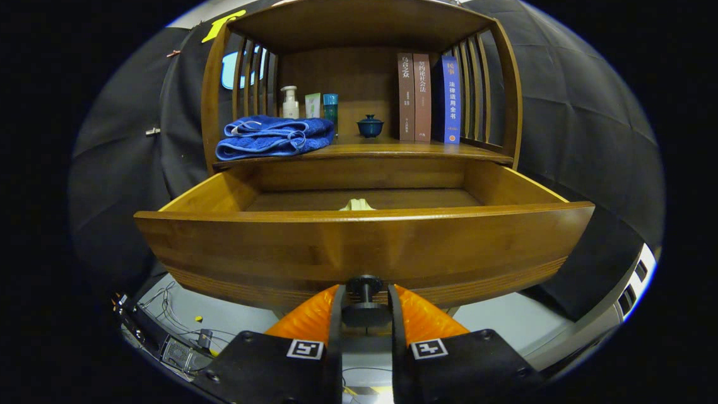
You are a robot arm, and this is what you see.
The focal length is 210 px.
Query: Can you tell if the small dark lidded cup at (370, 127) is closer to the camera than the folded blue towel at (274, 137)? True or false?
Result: False
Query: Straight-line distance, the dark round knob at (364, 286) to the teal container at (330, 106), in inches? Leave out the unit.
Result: 19.2
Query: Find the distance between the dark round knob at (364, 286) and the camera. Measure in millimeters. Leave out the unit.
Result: 135
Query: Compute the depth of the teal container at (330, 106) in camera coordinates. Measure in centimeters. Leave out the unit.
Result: 47.0
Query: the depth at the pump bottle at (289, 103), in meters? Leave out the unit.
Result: 0.461
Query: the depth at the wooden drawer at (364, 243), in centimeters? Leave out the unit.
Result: 13.2
